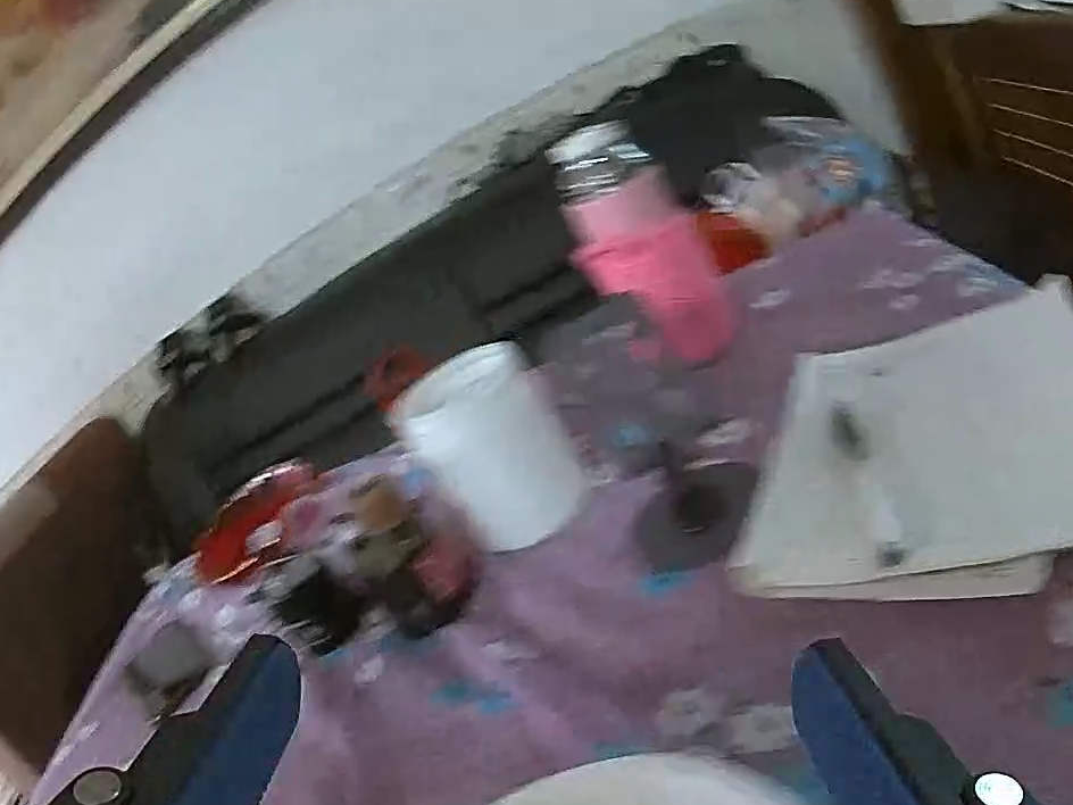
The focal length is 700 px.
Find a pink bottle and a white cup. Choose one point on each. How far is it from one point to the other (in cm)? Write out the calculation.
Pink bottle: pixel (640, 242), depth ≈ 45.9 cm
White cup: pixel (475, 417), depth ≈ 39.8 cm
Difference in the image plane ≈ 16.2 cm
Depth difference = 45.9 - 39.8 = 6.1 cm
Total distance = √(difference in the image plane² + depth difference²) = √(16.2² + 6.1²) = 17.3 cm
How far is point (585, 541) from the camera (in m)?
0.410
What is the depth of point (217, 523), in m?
0.711
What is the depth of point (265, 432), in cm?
156.6
